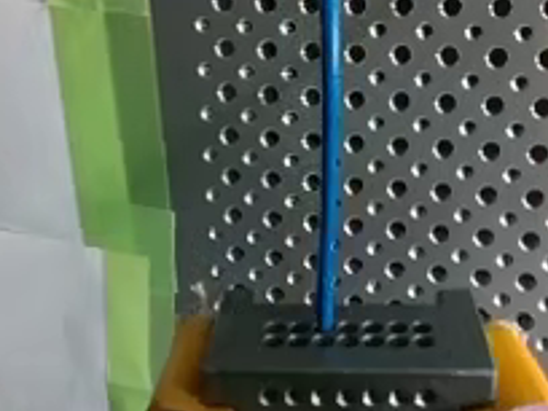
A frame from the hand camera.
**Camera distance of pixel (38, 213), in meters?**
About 0.429 m

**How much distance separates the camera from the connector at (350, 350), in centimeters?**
About 11.5 cm

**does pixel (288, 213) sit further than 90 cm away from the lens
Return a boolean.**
False

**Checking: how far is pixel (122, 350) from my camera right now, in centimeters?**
About 44.3 cm

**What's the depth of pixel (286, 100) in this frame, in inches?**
About 14.4 in

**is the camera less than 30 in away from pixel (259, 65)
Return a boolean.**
True

